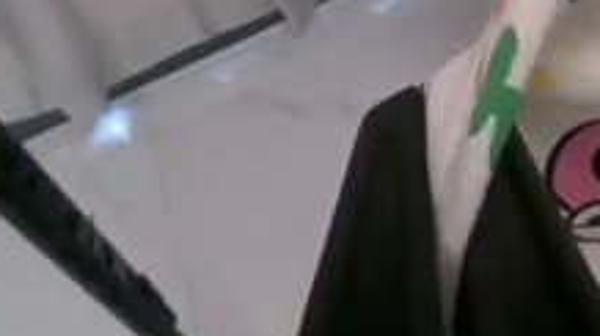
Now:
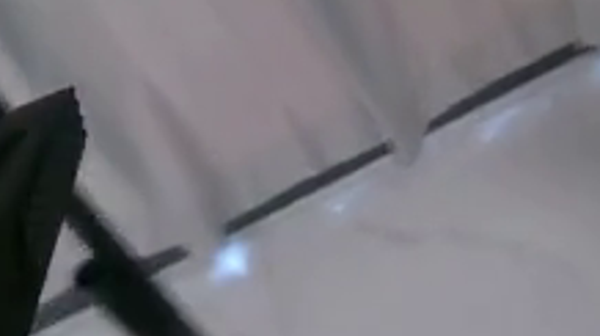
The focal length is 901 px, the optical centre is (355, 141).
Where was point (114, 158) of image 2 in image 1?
out of view
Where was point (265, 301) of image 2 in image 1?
[148, 169]
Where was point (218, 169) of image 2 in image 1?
[100, 30]
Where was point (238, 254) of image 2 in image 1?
[120, 121]
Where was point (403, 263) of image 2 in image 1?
[289, 134]
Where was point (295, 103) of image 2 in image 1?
out of view
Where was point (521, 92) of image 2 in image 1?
out of view
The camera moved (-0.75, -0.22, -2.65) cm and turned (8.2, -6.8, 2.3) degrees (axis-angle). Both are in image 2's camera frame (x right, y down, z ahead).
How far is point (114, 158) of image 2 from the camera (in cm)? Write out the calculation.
In image 1: out of view, so can't triangulate
Depth by eye ≈ 146.6 cm
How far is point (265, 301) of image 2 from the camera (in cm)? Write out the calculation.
In image 1: (148, 169)
Lens distortion: small
Without the rotation = (148, 169) rotated by (-8.2, 6.8, -2.3) degrees = (260, 304)
Disparity in x = 260 - 265 = -5 px, too small to triangulate
Depth by eye ≈ 150.1 cm
